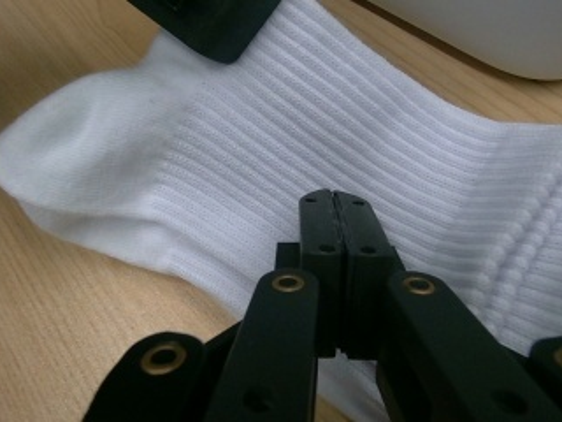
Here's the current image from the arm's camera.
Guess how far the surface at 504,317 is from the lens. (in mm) 86 mm
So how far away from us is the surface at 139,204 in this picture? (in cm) 11.6 cm
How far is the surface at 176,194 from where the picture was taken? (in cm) 11.7 cm
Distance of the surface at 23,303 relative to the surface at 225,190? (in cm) 7.4 cm
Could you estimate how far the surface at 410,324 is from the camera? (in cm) 6.1 cm
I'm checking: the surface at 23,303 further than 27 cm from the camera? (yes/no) No
